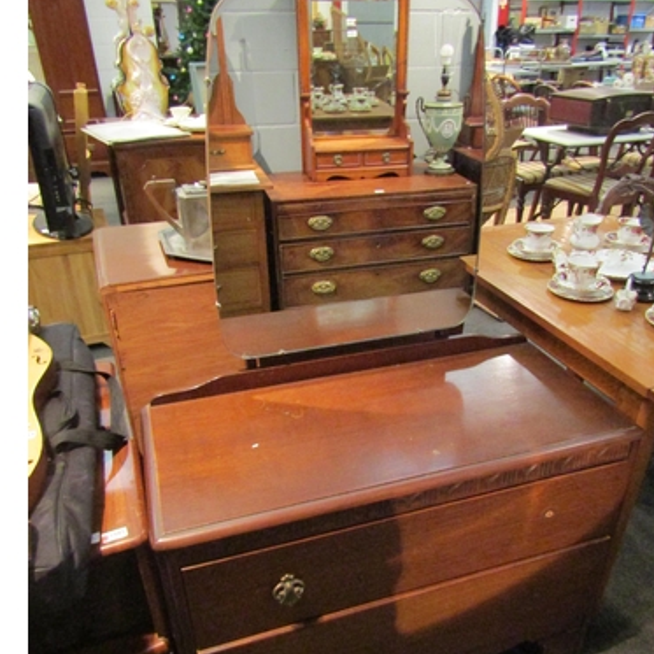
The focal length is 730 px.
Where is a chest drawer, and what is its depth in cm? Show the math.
Location: (397, 554)
Edge pixels: (190, 611), (621, 491)
Size in the image = sqrt((621 - 190)**2 + (611 - 491)**2) = 447 px
Real size ~ 81.8 cm
Depth = focal length * real size / size in the image = 730 * 81.8 / 447 = 133.6 cm
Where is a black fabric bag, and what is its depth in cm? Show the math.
Location: (67, 477)
Edge pixels: (42, 639), (78, 330)
Size in the image = sqrt((78 - 42)**2 + (639 - 330)**2) = 311 px
Real size ~ 53.3 cm
Depth = focal length * real size / size in the image = 730 * 53.3 / 311 = 125.1 cm
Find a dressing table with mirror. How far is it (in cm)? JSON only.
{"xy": [351, 398], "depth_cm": 148.8}
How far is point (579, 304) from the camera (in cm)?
169.8
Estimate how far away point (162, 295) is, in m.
1.809
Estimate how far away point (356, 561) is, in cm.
131.0
